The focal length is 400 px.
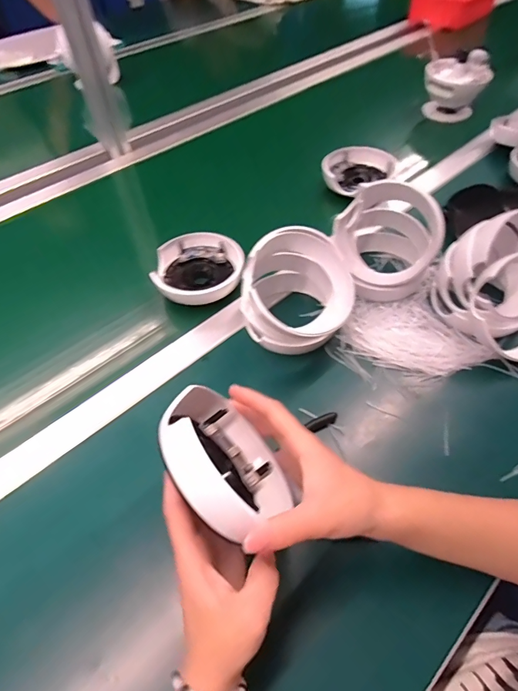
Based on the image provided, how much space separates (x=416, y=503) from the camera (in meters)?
0.280

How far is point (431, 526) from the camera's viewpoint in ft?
0.908

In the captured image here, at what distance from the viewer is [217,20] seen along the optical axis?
1.651m

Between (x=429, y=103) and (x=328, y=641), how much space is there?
37.59 inches

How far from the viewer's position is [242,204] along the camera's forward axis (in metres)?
1.429

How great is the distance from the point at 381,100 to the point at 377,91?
0.023 meters

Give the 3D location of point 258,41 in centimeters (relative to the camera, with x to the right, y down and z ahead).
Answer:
(-0.1, -126.8, 166.9)

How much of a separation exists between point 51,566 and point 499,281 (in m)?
0.636

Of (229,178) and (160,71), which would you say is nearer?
(229,178)

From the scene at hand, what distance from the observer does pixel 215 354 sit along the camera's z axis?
1.548ft

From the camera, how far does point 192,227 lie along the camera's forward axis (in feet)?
4.888

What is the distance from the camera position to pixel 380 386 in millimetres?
438

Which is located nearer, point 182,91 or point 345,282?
point 345,282

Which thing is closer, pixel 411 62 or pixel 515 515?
pixel 515 515

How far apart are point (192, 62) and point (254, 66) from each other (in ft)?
1.106

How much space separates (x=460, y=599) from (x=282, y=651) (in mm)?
190

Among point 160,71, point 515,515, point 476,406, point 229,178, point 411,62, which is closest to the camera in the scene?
point 515,515

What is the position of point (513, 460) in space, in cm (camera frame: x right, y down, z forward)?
(24.5, 11.1, 38.6)

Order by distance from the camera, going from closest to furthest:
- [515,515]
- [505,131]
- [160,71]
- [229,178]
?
1. [515,515]
2. [505,131]
3. [229,178]
4. [160,71]

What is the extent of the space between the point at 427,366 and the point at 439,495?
191 mm

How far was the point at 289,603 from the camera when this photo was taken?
1.356 feet

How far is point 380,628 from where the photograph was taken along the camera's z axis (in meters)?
0.412

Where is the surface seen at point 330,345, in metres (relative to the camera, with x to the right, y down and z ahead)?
(0.086, 0.000, 0.479)
